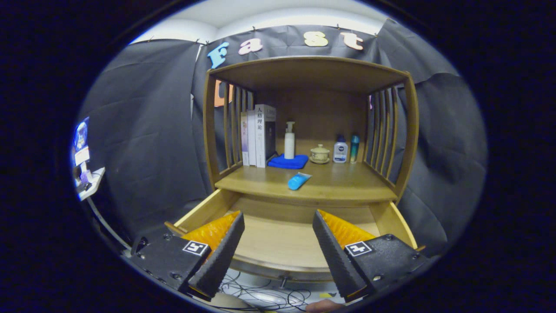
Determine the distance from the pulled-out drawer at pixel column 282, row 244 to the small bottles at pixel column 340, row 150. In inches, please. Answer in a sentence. A straight line from the pulled-out drawer at pixel column 282, row 244 to the small bottles at pixel column 340, row 150 would be 18.7 in long.
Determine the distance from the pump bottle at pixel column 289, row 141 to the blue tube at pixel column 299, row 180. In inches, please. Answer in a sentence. A straight line from the pump bottle at pixel column 289, row 141 to the blue tube at pixel column 299, row 180 would be 10.8 in long.
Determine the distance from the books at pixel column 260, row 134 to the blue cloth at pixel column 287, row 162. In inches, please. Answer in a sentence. A straight line from the books at pixel column 260, row 134 to the blue cloth at pixel column 287, row 162 would be 6.2 in long.
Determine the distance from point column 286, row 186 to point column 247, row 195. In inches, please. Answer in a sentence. A straight line from point column 286, row 186 to point column 247, row 195 would be 8.8 in long.
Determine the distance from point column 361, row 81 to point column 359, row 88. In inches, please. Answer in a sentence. A straight line from point column 361, row 81 to point column 359, row 88 would be 3.4 in long.
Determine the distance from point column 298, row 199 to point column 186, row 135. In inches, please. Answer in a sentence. A straight line from point column 298, row 199 to point column 186, row 135 would be 42.5 in long.
